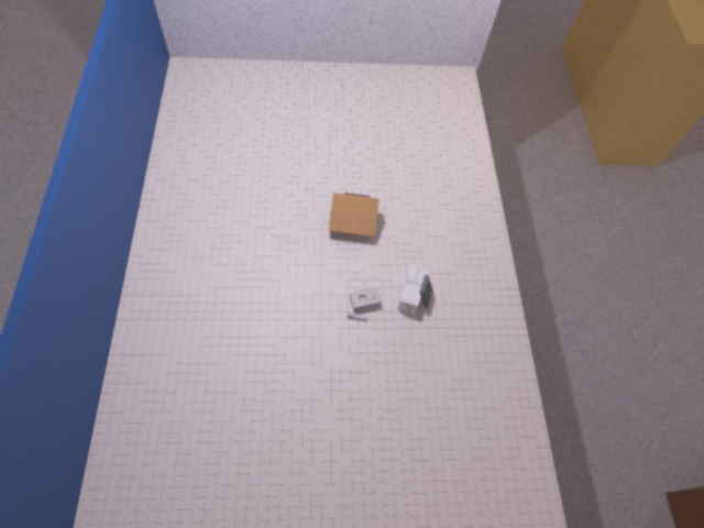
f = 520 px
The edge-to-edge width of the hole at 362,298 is 0.020 m.
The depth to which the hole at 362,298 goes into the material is 0.008 m.
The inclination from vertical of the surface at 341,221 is 55°.
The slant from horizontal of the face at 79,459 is 90°.
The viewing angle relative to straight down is 29°.
